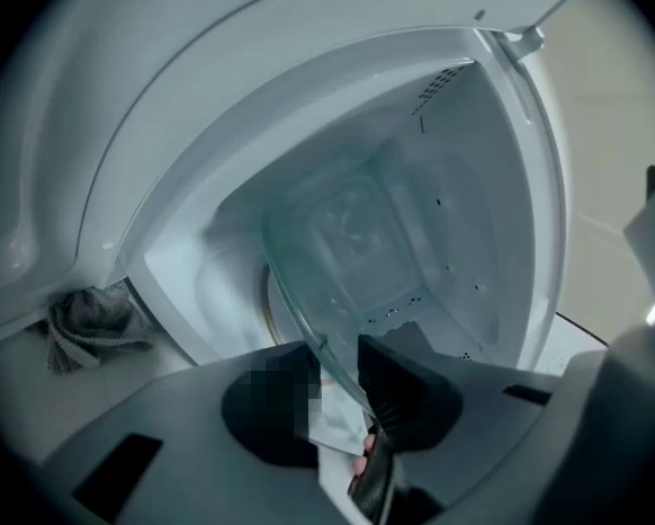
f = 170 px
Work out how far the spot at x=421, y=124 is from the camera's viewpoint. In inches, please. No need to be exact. 4 in
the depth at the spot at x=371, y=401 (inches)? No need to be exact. 3 in
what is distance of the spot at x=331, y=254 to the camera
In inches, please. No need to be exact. 13 in
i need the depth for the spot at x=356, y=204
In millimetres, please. 289 mm
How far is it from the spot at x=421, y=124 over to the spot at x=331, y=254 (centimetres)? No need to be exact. 25 cm
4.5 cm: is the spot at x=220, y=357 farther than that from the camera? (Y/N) Y
